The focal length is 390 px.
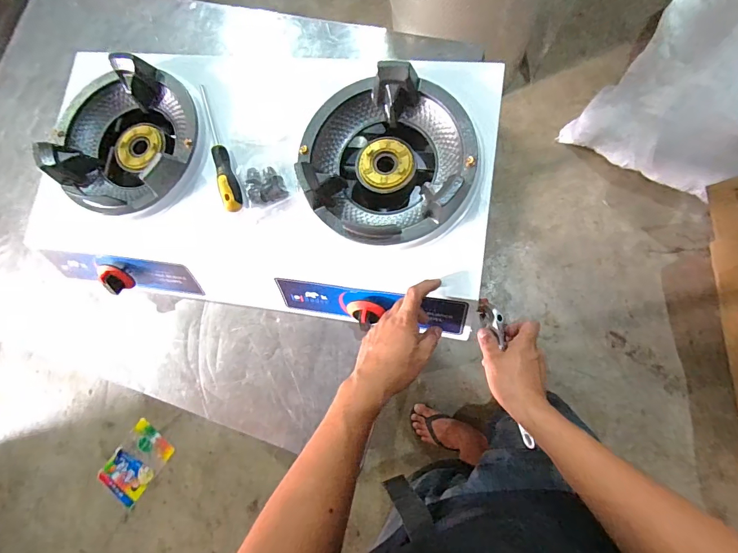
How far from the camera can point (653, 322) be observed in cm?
127.4

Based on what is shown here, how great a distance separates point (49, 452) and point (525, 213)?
78.83 inches

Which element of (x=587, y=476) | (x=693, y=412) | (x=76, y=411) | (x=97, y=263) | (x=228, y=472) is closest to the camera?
(x=587, y=476)

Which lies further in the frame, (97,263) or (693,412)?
(693,412)

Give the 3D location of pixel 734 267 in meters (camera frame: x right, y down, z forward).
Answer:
(0.963, -0.023, 1.024)

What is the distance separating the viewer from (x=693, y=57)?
1051mm

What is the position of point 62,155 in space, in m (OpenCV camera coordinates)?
(-0.474, -0.187, 0.601)

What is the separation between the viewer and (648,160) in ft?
3.909

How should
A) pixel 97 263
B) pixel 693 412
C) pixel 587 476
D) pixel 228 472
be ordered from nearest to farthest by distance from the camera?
pixel 587 476 → pixel 97 263 → pixel 693 412 → pixel 228 472

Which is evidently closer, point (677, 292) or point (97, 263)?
point (97, 263)

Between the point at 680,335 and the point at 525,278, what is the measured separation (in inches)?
19.72

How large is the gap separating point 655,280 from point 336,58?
1.236m

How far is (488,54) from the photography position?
124.3cm

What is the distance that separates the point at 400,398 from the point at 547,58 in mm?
1307

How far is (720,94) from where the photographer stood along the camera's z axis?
102.3 cm

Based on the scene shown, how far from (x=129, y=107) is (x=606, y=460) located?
82.4cm

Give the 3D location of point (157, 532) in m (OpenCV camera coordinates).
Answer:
(-0.786, 0.954, 1.446)

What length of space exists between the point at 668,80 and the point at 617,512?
47.89 inches

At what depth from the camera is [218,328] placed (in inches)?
26.30

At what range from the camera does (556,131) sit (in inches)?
56.31

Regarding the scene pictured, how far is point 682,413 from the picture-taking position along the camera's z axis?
1.208 meters

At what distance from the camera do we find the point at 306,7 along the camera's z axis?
1.619 metres

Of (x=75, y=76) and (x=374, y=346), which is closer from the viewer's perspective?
(x=374, y=346)
